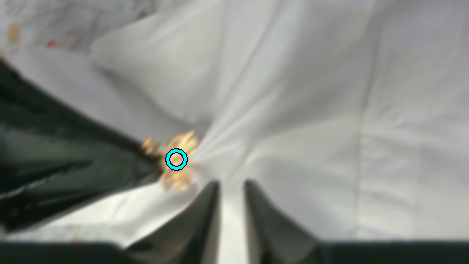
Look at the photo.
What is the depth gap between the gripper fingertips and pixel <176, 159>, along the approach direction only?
Looks like 2.5 centimeters.
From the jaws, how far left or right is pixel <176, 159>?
Approximately 3.0 centimeters to the left.
